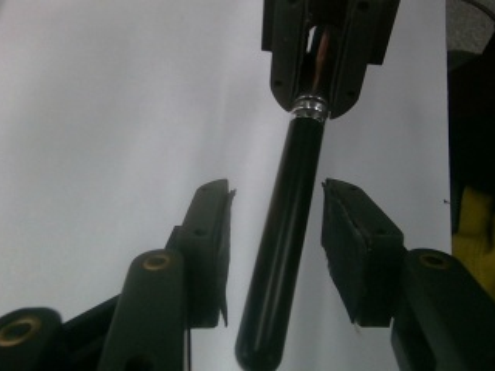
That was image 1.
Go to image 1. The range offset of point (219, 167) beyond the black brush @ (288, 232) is 9.9 cm.
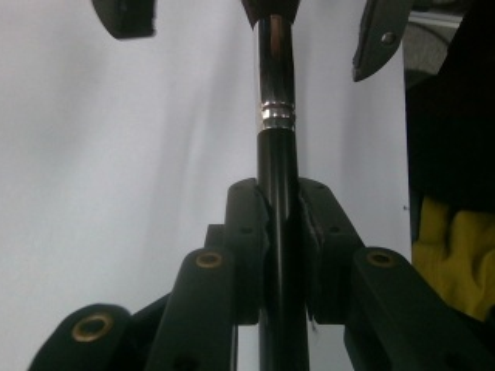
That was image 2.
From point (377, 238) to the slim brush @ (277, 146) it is 10.4 cm.
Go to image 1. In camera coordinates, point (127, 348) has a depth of 5.0 cm.
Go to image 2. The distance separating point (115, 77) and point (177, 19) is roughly 5.8 cm.
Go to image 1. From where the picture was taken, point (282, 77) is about 11.5 cm away.
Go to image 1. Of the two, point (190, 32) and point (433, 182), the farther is point (190, 32).
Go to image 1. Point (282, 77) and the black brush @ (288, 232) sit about 6.0 cm from each other.
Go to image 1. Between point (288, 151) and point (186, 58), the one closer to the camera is point (288, 151).
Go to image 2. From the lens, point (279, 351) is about 7.8 cm away.
